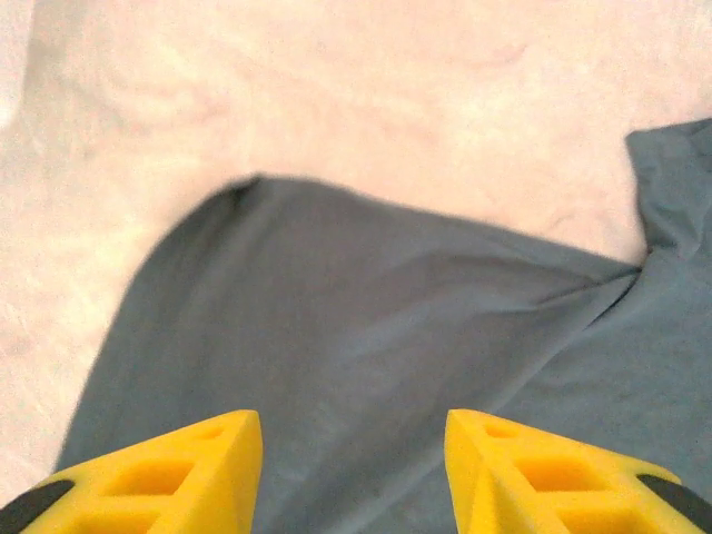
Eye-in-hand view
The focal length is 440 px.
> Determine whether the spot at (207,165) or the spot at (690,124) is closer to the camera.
spot at (207,165)
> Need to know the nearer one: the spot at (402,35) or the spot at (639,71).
spot at (402,35)
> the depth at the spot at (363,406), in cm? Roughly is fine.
26
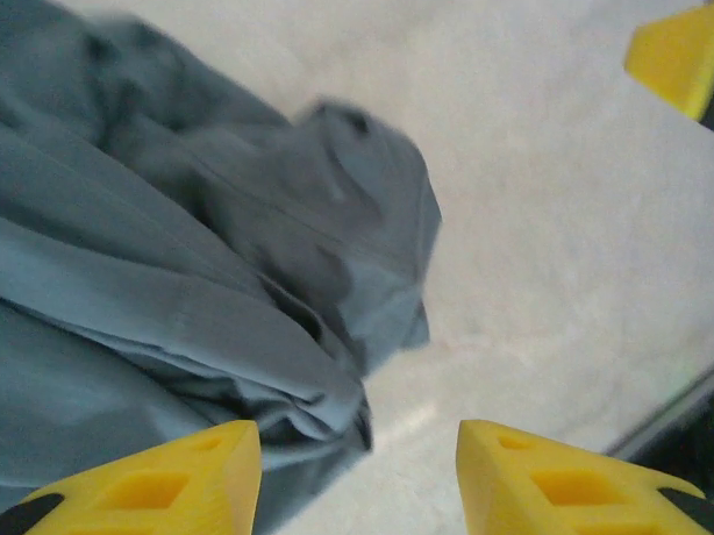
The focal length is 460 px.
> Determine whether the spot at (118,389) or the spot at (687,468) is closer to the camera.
spot at (118,389)
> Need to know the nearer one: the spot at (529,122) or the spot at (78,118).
spot at (78,118)
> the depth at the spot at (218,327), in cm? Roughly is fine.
20
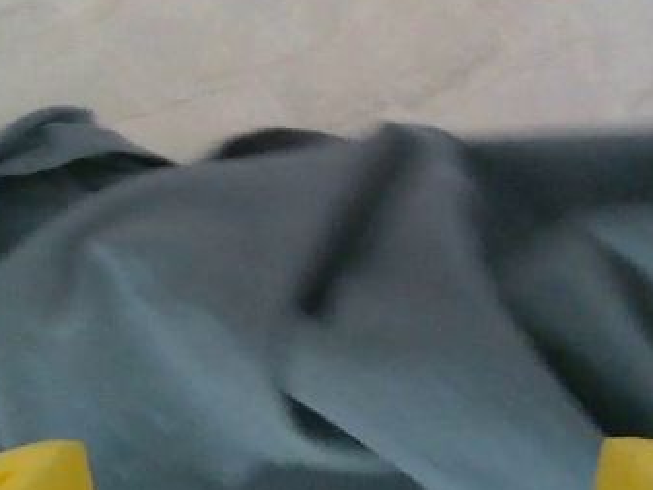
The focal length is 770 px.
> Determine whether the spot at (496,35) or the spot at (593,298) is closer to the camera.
spot at (593,298)
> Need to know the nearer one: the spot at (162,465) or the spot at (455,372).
spot at (455,372)
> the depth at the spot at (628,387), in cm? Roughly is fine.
15
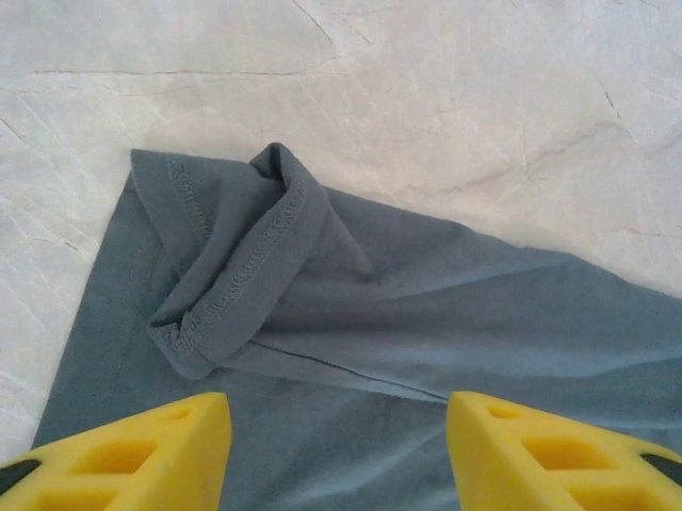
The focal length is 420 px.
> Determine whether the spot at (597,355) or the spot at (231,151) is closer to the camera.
spot at (231,151)
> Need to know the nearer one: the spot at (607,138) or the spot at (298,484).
spot at (298,484)
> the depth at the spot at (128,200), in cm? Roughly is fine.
17
